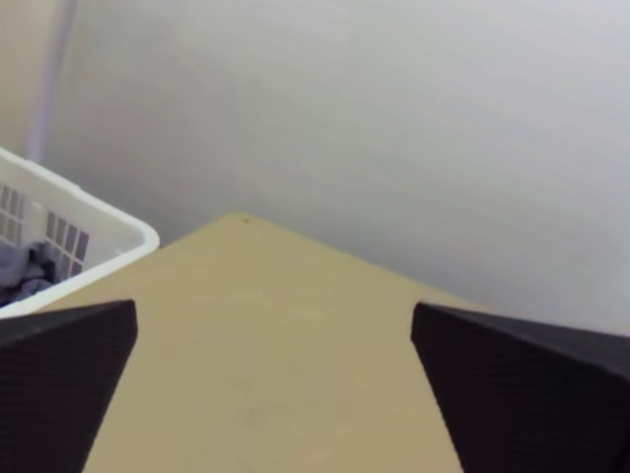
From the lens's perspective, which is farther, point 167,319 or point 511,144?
point 511,144

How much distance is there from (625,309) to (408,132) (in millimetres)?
423

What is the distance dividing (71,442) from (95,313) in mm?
26

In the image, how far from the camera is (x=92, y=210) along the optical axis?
0.51 meters

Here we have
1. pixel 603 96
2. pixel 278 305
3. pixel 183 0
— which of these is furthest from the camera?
pixel 183 0

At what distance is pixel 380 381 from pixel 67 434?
0.31 meters

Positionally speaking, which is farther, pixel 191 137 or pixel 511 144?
pixel 191 137

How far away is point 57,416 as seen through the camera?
0.227 feet

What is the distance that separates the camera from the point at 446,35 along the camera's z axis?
54.5 cm

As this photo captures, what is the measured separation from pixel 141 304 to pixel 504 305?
493mm

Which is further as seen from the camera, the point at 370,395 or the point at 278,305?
the point at 278,305

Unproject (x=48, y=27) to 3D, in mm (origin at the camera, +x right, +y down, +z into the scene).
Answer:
(-446, -347, 636)

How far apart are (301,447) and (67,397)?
222 millimetres

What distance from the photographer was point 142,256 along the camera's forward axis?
1.386ft

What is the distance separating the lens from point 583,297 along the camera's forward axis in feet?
1.95

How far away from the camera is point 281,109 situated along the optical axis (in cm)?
62.2

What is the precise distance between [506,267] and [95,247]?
537 millimetres

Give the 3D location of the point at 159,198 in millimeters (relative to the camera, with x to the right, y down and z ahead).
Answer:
(-245, -58, 707)

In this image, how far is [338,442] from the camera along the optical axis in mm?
281

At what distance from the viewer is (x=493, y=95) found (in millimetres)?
558

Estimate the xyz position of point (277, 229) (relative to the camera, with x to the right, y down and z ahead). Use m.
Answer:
(-0.048, -0.008, 0.591)

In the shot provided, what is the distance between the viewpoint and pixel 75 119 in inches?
27.63

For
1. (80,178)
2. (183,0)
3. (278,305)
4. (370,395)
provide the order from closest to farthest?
(370,395), (278,305), (183,0), (80,178)
